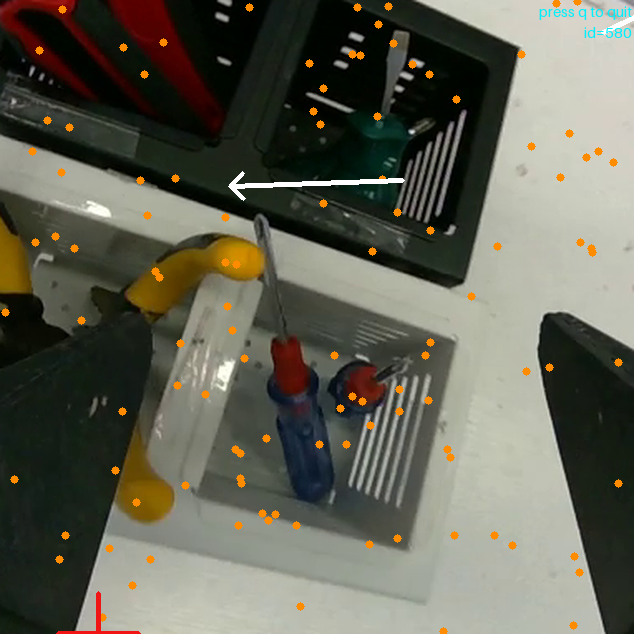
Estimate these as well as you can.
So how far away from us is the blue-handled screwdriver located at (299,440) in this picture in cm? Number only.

25.5

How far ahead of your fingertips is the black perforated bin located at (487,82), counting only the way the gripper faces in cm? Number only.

14.0

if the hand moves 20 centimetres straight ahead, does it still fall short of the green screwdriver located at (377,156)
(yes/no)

No

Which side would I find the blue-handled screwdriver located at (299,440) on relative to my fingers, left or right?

left

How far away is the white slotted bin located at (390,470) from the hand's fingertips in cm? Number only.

11.6

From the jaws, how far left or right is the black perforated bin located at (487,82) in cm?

right by 5.5

